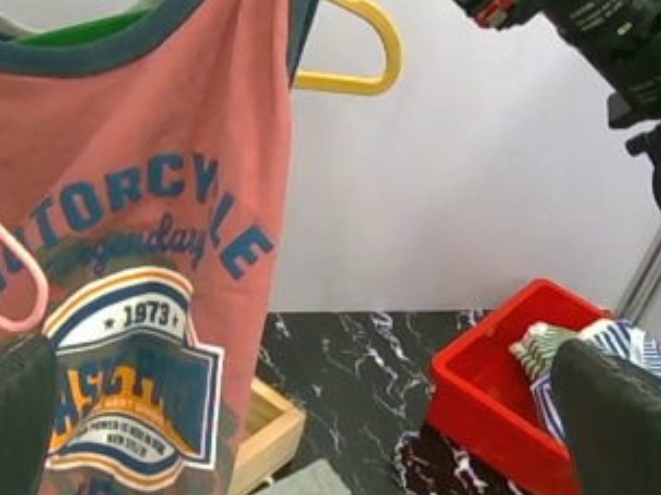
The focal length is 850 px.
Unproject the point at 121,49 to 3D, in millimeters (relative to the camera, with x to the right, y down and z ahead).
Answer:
(-104, -99, 422)

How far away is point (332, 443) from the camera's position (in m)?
0.821

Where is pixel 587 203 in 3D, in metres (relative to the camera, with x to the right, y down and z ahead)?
(0.322, -0.054, 1.064)

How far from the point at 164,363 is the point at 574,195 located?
721mm

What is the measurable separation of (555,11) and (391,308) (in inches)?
25.72

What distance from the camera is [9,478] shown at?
0.123 m

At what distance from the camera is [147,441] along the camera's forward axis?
1.535 ft

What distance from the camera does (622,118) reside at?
1.570 feet

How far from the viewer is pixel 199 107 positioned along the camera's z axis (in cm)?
42.6

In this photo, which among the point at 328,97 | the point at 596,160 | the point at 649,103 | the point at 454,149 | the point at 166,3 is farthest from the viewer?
the point at 596,160

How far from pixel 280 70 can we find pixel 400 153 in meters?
0.523

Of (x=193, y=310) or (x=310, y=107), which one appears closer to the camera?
(x=193, y=310)

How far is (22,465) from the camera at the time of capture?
129 millimetres

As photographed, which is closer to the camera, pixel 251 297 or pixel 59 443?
pixel 251 297

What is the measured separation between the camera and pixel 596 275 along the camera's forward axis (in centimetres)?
115.2

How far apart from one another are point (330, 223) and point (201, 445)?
20.12 inches

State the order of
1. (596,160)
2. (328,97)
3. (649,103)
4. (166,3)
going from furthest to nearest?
(596,160) → (328,97) → (649,103) → (166,3)

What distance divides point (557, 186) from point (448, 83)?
228mm

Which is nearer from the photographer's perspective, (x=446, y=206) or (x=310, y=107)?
(x=310, y=107)

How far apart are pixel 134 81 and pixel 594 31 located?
0.764 ft

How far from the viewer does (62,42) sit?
435mm

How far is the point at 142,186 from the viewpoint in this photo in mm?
438

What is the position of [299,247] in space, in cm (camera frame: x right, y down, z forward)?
(-3.4, 0.0, 94.2)
